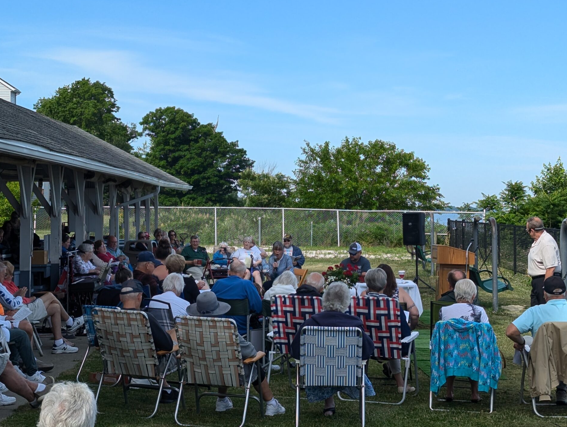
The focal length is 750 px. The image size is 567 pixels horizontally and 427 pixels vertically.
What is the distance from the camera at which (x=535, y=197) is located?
26237mm

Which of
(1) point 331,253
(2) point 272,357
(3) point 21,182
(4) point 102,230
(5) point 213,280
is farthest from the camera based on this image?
(1) point 331,253

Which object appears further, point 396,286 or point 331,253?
point 331,253

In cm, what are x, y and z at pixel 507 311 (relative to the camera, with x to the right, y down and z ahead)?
(382, 167, 1311)

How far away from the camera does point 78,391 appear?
2752mm

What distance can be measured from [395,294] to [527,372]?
1.83 meters

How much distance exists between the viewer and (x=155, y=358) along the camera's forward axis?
20.0 feet

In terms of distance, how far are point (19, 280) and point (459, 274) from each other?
6.57 meters

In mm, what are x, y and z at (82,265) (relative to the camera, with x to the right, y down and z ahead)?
(-2968, 767, 11060)

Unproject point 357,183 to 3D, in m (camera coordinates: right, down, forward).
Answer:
(3.51, -1.43, 36.20)

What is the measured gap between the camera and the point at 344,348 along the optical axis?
589 cm

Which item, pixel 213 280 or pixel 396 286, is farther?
pixel 213 280

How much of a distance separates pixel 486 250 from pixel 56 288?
37.0 ft

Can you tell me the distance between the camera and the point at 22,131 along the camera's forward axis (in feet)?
37.0

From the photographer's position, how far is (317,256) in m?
26.8

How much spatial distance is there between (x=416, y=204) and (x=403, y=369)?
1148 inches

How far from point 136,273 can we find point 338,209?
22.6 meters

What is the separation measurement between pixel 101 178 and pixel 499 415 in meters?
11.5

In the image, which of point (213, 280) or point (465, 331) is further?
point (213, 280)

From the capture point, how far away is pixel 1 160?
10.1 m

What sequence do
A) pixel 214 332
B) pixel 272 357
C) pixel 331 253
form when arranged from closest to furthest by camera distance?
1. pixel 214 332
2. pixel 272 357
3. pixel 331 253

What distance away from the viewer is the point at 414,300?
9.98 meters

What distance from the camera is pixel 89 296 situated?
35.7 ft
